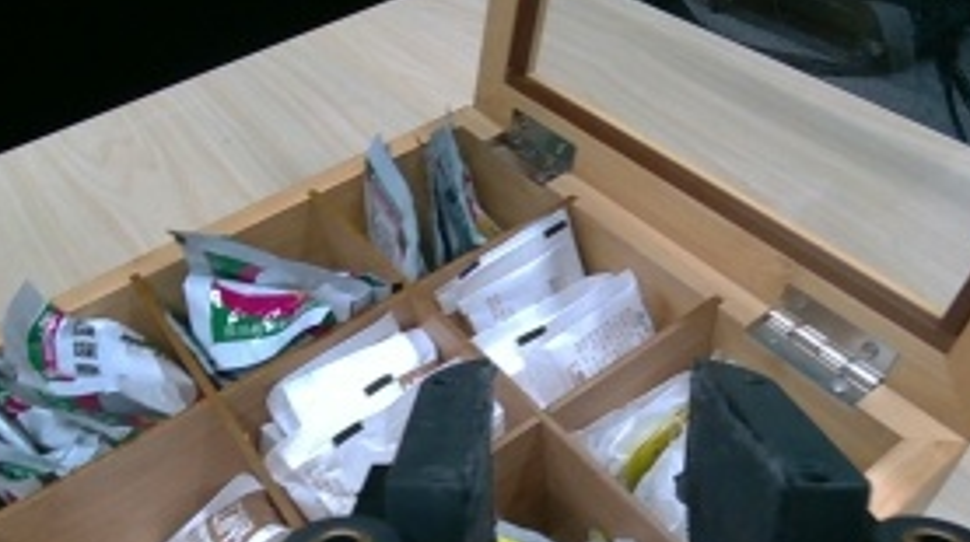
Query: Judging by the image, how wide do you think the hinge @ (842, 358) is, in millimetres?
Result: 19 millimetres
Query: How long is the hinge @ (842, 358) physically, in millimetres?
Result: 38 millimetres
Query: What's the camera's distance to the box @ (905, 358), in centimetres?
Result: 20.8 centimetres
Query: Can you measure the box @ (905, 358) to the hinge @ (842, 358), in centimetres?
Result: 1.7 centimetres
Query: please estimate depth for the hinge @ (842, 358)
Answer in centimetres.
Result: 22.0 centimetres
